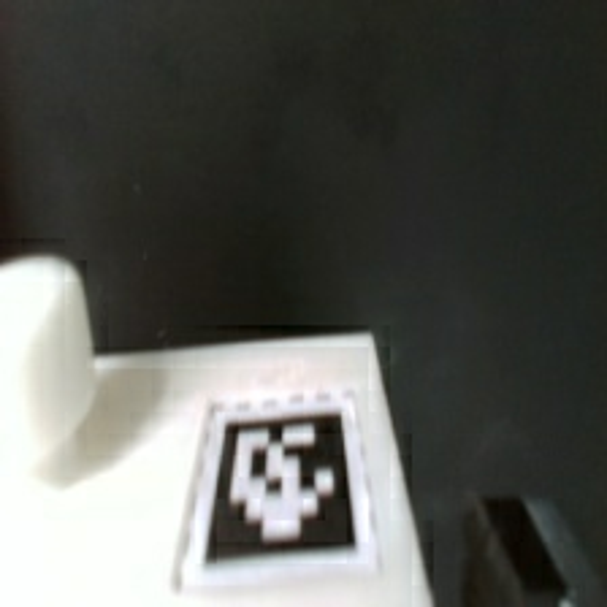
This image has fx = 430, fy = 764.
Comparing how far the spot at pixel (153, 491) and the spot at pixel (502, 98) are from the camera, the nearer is the spot at pixel (153, 491).
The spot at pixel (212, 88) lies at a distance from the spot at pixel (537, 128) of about 10 cm.
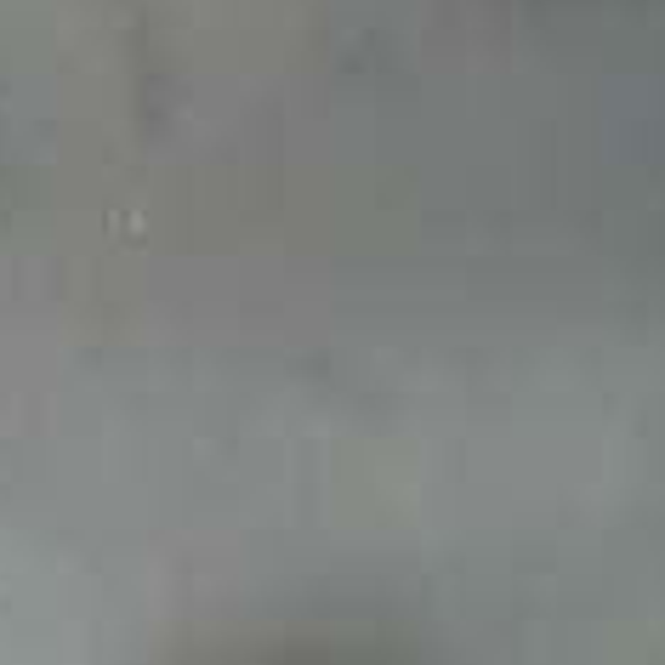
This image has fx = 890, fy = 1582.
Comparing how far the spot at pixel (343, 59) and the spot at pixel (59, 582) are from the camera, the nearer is the spot at pixel (343, 59).
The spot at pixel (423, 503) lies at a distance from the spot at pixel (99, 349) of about 5 cm.
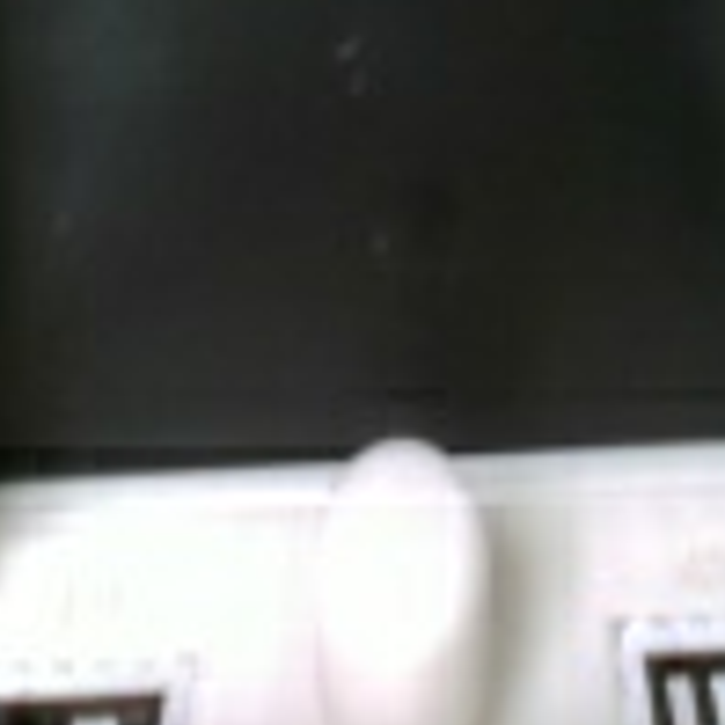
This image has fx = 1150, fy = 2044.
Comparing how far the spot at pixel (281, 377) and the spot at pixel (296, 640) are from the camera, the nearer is the spot at pixel (296, 640).
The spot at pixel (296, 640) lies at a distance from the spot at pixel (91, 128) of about 4 cm.
